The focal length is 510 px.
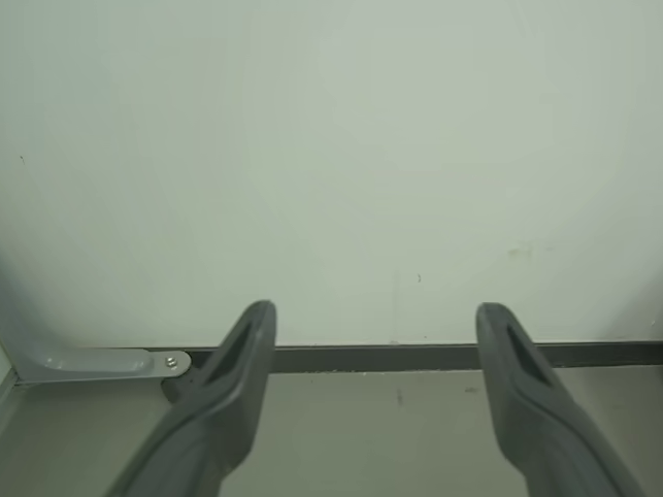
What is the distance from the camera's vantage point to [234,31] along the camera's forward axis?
19.44 inches

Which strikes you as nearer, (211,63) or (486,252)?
(211,63)

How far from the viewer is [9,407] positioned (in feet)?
2.107

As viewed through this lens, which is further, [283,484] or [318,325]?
[318,325]

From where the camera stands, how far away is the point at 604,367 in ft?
2.439

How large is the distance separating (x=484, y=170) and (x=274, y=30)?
0.265 metres

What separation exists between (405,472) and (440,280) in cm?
25.1

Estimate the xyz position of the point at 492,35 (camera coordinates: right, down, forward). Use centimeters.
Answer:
(15.7, -20.6, 49.4)

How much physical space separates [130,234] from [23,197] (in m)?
0.115

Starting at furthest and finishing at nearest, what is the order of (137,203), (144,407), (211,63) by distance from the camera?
(144,407)
(137,203)
(211,63)

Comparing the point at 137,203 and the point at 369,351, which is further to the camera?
the point at 369,351

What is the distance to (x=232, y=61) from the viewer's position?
0.507 meters

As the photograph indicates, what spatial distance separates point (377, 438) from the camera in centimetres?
64.1

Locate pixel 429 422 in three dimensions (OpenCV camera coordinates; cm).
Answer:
(13.5, 23.9, 66.2)

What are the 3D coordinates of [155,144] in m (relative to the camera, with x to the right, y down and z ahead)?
(-0.182, -0.106, 0.551)

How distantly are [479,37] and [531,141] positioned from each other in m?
0.129

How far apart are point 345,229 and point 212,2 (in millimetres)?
267

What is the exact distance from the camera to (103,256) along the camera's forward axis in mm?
624

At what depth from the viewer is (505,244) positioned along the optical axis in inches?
24.70

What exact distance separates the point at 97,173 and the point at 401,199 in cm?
33.3

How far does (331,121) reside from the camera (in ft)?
1.770

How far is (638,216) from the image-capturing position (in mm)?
603

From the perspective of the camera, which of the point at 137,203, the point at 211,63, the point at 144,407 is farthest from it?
the point at 144,407
